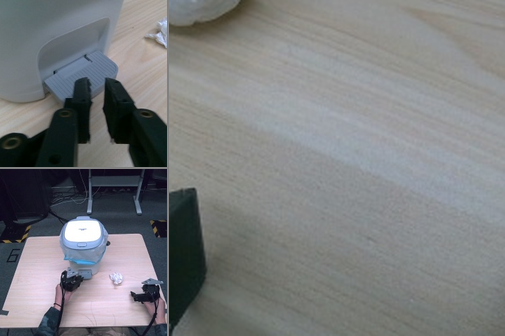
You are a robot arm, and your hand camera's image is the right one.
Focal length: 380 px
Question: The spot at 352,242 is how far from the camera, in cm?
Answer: It's roughly 10.0 cm from the lens.

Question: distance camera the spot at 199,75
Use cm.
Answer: It's about 12.8 cm away.

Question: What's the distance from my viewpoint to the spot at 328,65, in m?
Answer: Looks like 0.129 m.

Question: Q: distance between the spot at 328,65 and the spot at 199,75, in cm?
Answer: roughly 4.3 cm

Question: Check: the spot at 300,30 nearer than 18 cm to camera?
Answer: Yes

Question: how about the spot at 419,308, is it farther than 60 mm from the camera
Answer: Yes

